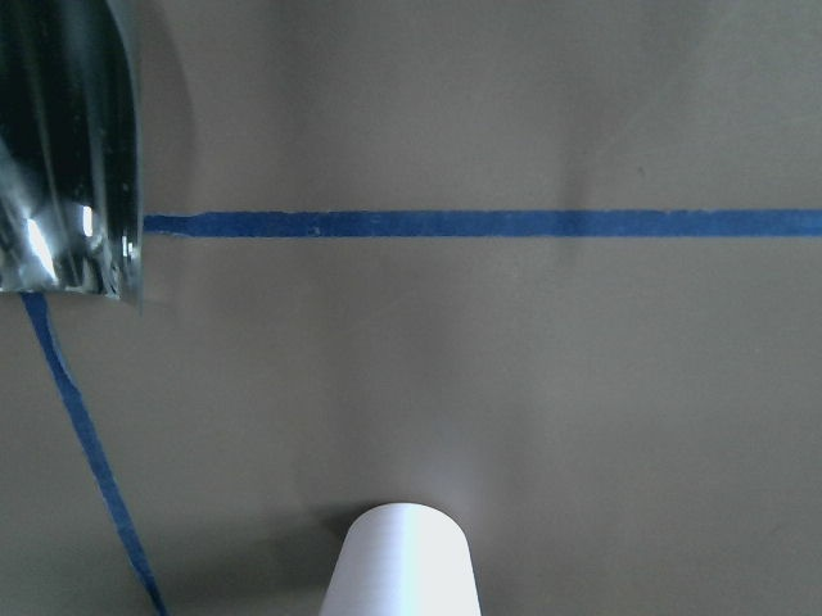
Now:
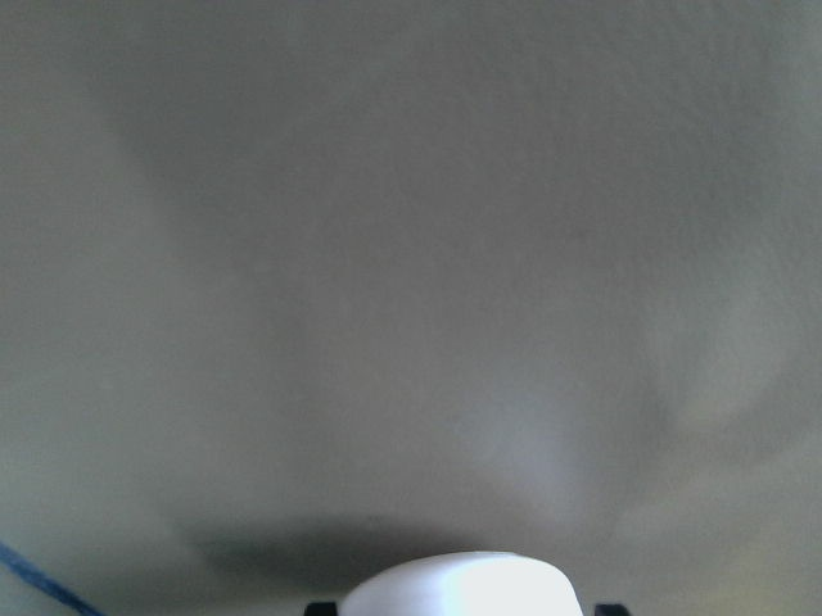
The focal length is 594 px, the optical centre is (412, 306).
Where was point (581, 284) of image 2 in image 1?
[428, 393]
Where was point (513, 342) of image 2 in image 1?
[407, 416]
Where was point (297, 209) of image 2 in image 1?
[332, 362]
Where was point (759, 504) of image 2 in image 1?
[535, 515]
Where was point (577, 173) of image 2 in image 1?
[420, 355]
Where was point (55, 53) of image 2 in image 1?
[271, 315]
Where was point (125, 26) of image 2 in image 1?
[293, 310]
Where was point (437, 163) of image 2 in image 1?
[377, 350]
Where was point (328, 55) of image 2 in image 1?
[347, 320]
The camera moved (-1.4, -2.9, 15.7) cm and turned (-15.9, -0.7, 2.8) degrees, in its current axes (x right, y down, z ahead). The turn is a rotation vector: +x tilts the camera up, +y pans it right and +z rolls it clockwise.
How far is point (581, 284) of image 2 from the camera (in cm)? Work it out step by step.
Match in image 1: (428, 393)
Lens distortion: small
With the camera's turn undone = (428, 393) rotated by (15.9, 0.7, -2.8) degrees = (435, 226)
Shift in x = 435 - 581 = -146 px
Pixels from centre = 435 - 412 = 23 px
Depth = (focal length * move right - pixels from centre * move ahead) / shift = (594 * (-1.4) - 23 * 15.7) / (-146) = (-831.6 - 361.1) / (-146) = -1192.7 / (-146) = 8.2 cm
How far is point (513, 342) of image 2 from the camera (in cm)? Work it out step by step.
Match in image 1: (407, 416)
Lens distortion: small
With the camera's turn undone = (407, 416) rotated by (15.9, 0.7, -2.8) degrees = (416, 250)
Shift in x = 416 - 513 = -97 px
Pixels from centre = 416 - 412 = 4 px
Depth = (focal length * move right - pixels from centre * move ahead) / shift = (594 * (-1.4) - 4 * 15.7) / (-97) = (-831.6 - 62.8) / (-97) = -894.4 / (-97) = 9.2 cm
